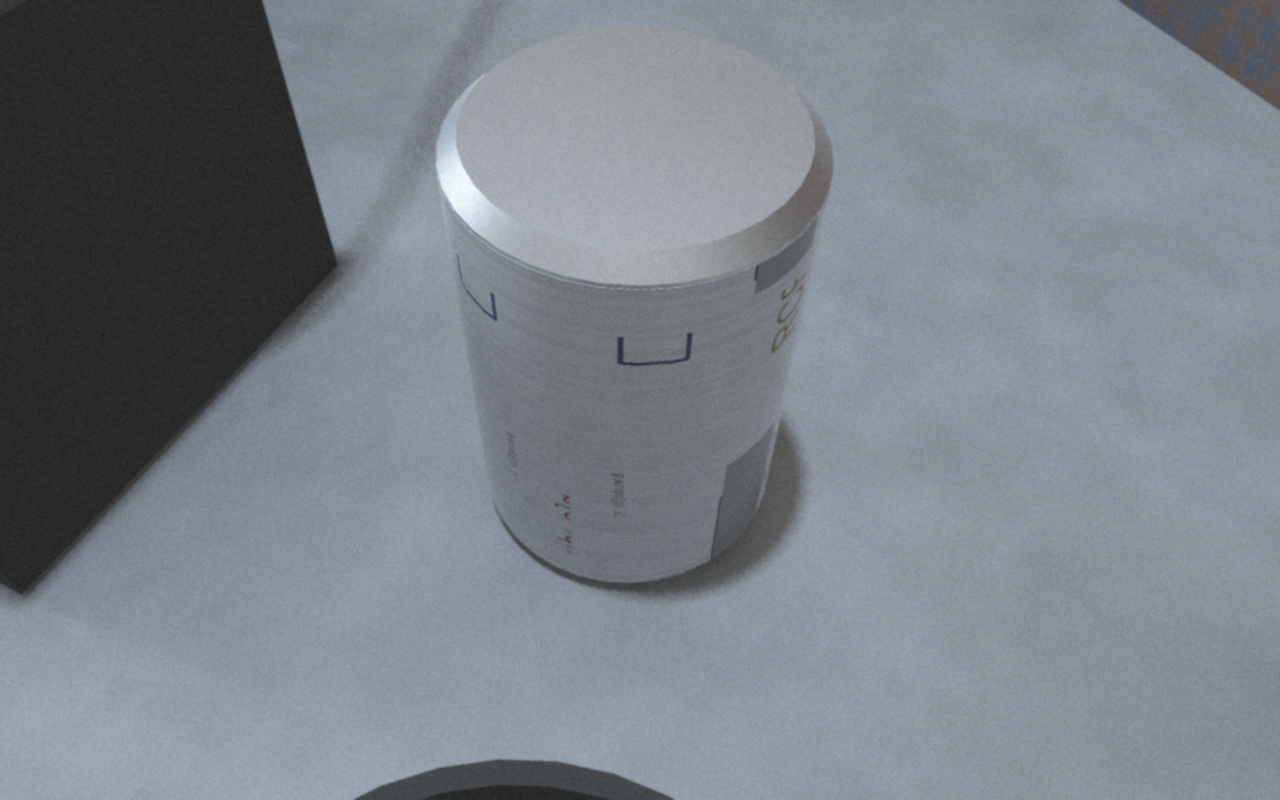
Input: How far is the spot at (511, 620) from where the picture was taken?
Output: 24.6 cm
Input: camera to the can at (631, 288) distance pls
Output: 16.9 cm
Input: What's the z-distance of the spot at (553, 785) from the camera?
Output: 12.0 cm
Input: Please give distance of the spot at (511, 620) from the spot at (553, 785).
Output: 12.8 cm
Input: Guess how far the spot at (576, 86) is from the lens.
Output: 19.5 cm
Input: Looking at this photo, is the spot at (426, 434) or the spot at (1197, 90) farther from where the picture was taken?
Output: The spot at (1197, 90)
